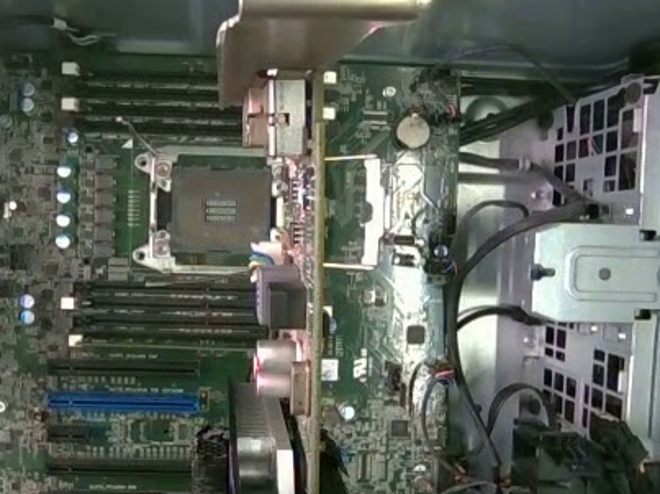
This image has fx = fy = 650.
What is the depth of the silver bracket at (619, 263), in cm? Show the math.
True span ≈ 4.8 cm
Edges: (619, 224), (619, 323)
Apparent span = 323 − 224 = 99 px
Depth = focal length × true span ÷ apparent span = 650 × 4.8 ÷ 99 = 31.5 cm
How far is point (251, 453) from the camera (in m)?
0.12
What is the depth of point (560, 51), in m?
0.34
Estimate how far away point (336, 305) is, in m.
0.39
